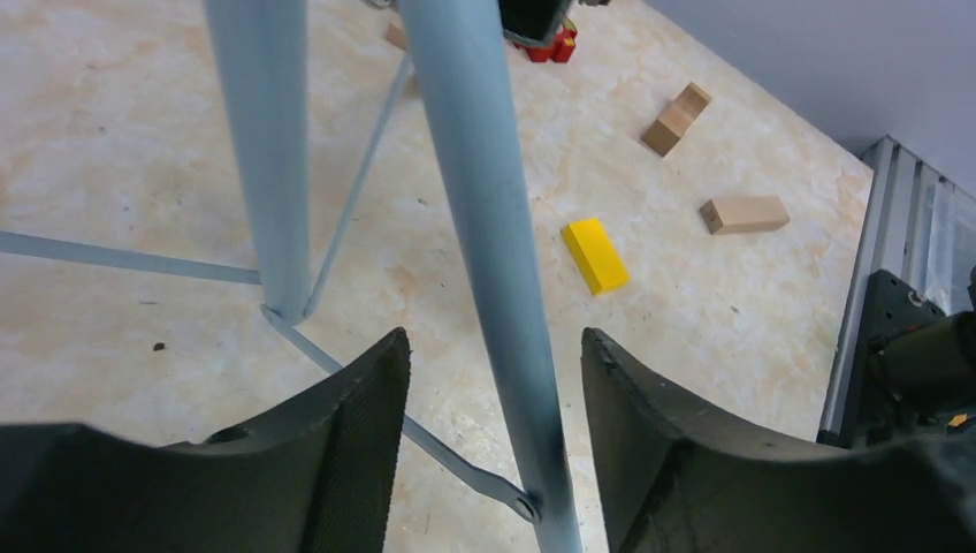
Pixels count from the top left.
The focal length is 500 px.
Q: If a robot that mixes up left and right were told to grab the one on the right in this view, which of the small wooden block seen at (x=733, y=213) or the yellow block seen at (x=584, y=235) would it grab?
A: the yellow block
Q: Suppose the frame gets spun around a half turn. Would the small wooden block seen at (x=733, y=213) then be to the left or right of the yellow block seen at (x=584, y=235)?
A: left
